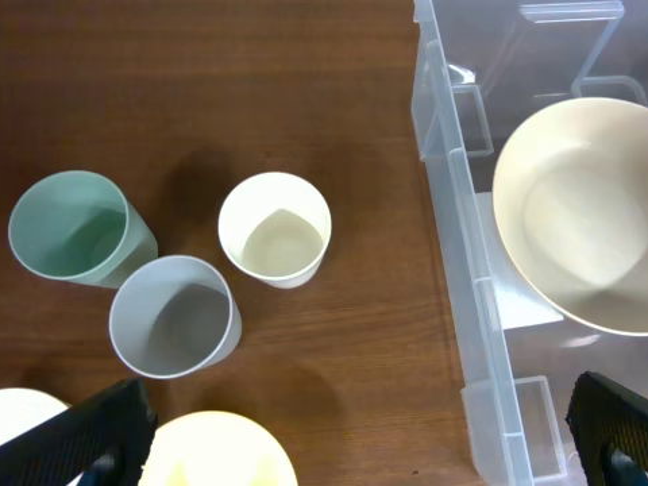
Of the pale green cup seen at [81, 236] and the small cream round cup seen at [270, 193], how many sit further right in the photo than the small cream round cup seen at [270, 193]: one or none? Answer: None.
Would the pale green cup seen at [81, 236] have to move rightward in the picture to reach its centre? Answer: Yes.
